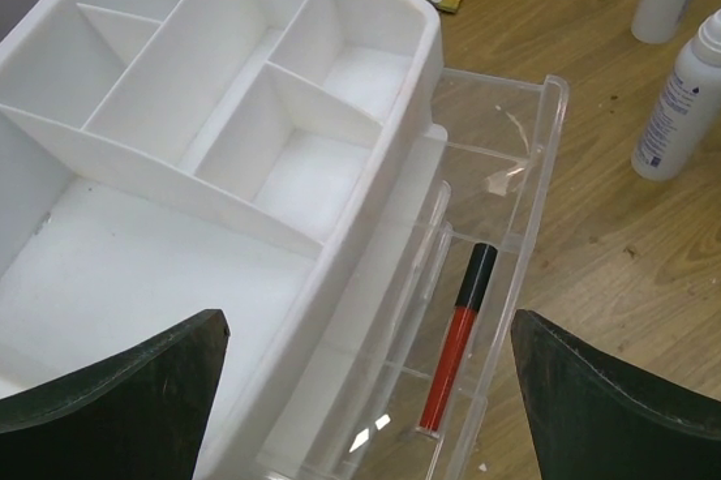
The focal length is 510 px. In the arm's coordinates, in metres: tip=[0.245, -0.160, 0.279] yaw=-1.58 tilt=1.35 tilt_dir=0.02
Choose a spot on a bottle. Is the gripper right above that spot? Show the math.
Bottle: pixel (712, 63)
Spot straight below the gripper: (426, 442)
Error right in the image ≈ 0.204 m
Error up in the image ≈ 0.214 m
Image right, in the arm's axes = (cos(yaw), sin(yaw)) = (cos(-1.58), sin(-1.58)) = (-0.009, -1.000)
Image up, in the arm's axes = (-sin(yaw), cos(yaw)) = (1.000, -0.009)
Move = error right × image right + error up × image up = 0.204 × (-0.009, -1.000) + 0.214 × (1.000, -0.009) = (0.212, -0.206) m
Goal = tip + move = (0.245, -0.160) + (0.212, -0.206) = (0.457, -0.366) m
Length of the move = √(0.212² + (-0.206)²) = 0.296 m
Lined up (within 0.02 m)? 0.296 ≥ 0.02, so no
